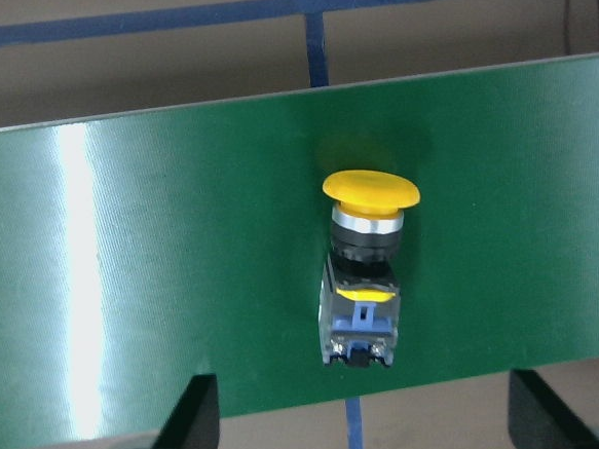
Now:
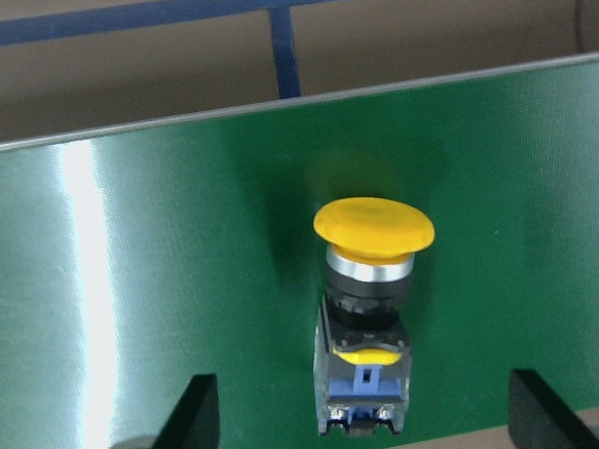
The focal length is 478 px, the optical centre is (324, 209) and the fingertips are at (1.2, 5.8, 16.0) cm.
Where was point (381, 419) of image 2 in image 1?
[375, 356]
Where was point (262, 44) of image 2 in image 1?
[297, 43]
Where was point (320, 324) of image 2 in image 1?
[325, 273]
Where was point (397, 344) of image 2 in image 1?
[388, 285]
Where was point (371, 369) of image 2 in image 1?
[367, 307]
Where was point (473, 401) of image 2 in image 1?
[454, 352]
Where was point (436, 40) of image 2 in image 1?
[443, 43]
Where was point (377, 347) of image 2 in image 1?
[372, 287]
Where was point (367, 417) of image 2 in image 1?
[363, 351]
